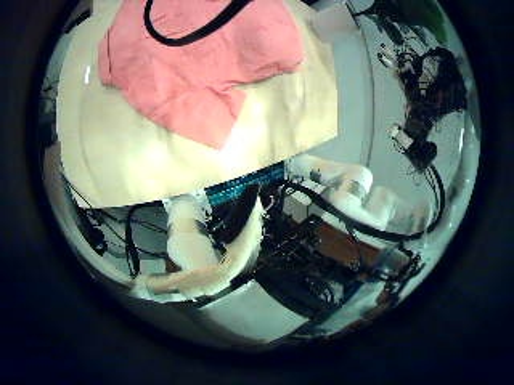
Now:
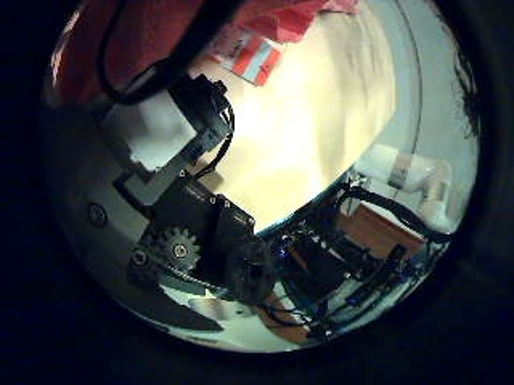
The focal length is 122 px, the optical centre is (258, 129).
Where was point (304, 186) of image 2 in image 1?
[244, 160]
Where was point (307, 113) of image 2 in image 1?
[246, 124]
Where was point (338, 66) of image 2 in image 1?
[267, 106]
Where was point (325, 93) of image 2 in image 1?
[256, 117]
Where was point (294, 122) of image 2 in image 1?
[240, 127]
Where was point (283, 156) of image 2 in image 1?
[233, 140]
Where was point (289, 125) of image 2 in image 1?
[237, 128]
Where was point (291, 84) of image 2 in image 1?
[240, 112]
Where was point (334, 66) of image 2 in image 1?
[265, 106]
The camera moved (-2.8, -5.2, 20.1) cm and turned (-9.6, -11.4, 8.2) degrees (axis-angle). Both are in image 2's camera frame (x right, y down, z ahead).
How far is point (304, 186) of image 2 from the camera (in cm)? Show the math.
In image 1: (244, 160)
Lens distortion: too large to triangulate
Depth by eye ≈ 15.7 cm
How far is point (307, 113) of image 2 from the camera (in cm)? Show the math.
In image 1: (246, 124)
Lens distortion: small
Corrected for the turn = (246, 124) rotated by (9.6, 11.4, -8.2) degrees = (268, 103)
Parallax in x = 268 - 307 = -39 px
Pixels from centre = 268 - 258 = 10 px
Depth = (focal length * move right - pixels from centre * move ahead) / parallax = (122 * (-2.8) - 10 * 20.1) / (-39) = (-341.6 - 201) / (-39) = -542.6 / (-39) = 13.9 cm
